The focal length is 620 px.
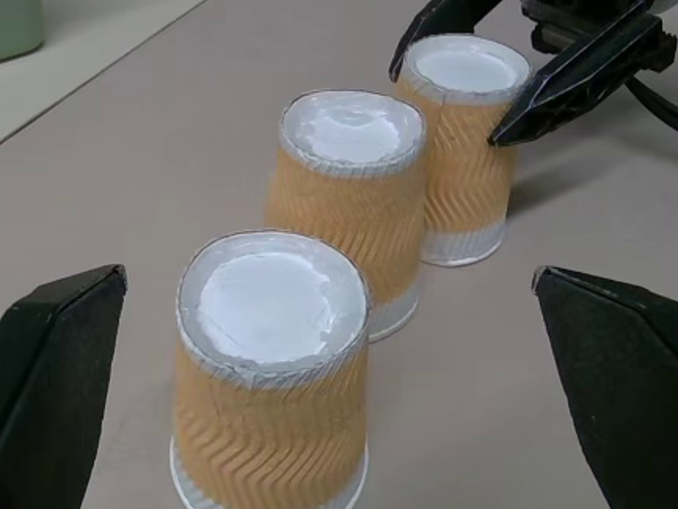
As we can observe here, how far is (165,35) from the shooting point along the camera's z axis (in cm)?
44.5

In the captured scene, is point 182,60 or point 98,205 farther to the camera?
point 182,60

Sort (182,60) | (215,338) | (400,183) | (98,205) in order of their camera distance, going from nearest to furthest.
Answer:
(215,338) < (400,183) < (98,205) < (182,60)

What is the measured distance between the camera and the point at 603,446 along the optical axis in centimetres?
8.9

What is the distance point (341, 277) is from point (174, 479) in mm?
93

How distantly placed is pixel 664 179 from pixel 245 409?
28.9 cm

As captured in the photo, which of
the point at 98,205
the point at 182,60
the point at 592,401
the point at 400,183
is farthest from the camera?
the point at 182,60

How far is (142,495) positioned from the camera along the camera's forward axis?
0.677ft

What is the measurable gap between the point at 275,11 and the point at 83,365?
44.6 cm

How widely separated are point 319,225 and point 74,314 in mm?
146

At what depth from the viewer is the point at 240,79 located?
0.405 metres

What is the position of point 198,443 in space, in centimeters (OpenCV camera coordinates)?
(-3.9, 5.3, 17.2)

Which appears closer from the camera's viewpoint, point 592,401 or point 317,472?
point 592,401

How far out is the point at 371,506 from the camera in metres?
0.210

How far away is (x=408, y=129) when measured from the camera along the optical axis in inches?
8.86

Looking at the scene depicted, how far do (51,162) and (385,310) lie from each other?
8.29 inches

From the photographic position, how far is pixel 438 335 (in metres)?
0.265

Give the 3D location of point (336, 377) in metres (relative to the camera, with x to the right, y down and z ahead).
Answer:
(-0.001, 0.031, 0.159)

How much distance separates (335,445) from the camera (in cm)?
17.7

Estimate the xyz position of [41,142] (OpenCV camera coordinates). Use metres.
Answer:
(-0.173, -0.066, 0.347)

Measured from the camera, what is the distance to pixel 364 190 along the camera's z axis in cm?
21.3

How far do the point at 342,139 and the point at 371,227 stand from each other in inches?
1.29

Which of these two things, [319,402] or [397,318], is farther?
[397,318]
